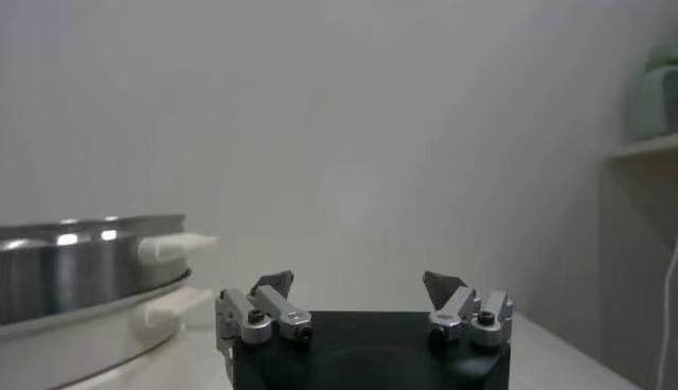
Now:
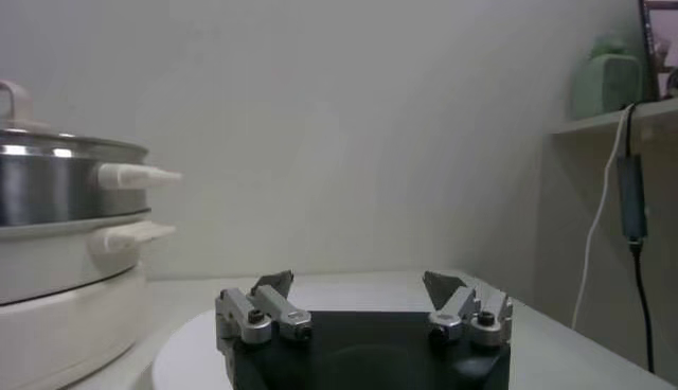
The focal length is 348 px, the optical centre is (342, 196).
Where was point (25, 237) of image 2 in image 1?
[73, 322]
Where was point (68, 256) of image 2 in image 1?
[112, 335]
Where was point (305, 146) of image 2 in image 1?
[341, 191]
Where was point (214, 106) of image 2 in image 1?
[251, 159]
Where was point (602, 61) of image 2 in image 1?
[660, 75]
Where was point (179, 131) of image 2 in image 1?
[219, 185]
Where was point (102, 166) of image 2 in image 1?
[141, 243]
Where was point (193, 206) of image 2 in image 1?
[235, 257]
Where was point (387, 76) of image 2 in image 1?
[420, 114]
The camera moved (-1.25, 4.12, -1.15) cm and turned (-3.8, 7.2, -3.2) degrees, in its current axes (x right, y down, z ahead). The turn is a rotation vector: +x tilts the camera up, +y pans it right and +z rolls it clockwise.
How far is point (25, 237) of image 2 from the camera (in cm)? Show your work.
Match in image 1: (73, 322)
Lens distortion: small
With the camera's turn undone = (73, 322) rotated by (3.8, -7.2, 3.2) degrees = (-5, 292)
Shift in y = 292 − 237 = 55 px
Pixels from centre = 292 − 196 = 96 px
Depth = (focal length × move down − pixels from centre × move ahead) ÷ shift = (348 × 4.12 − 96 × (-1.15)) ÷ 55 = (1433.76 − (-110.4)) ÷ 55 = 1544.16 ÷ 55 = 28.1 cm
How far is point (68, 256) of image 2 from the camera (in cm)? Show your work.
Match in image 1: (112, 335)
Lens distortion: small
With the camera's turn undone = (112, 335) rotated by (3.8, -7.2, 3.2) degrees = (42, 306)
Shift in y = 306 − 256 = 50 px
Pixels from centre = 306 − 196 = 110 px
Depth = (focal length × move down − pixels from centre × move ahead) ÷ shift = (348 × 4.12 − 110 × (-1.15)) ÷ 50 = (1433.76 − (-126.5)) ÷ 50 = 1560.26 ÷ 50 = 31.2 cm
